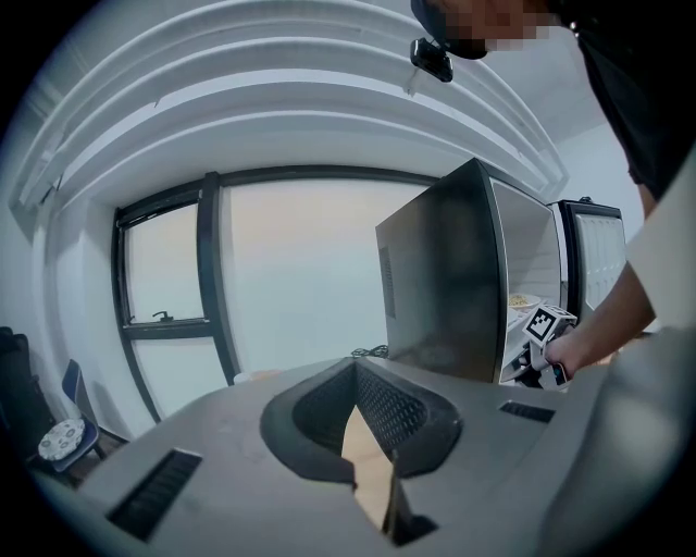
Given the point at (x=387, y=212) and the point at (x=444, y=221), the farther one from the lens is the point at (x=387, y=212).
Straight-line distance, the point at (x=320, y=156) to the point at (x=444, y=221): 875 mm.
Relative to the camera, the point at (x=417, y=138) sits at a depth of 727 mm.
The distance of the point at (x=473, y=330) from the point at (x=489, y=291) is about 64 mm.
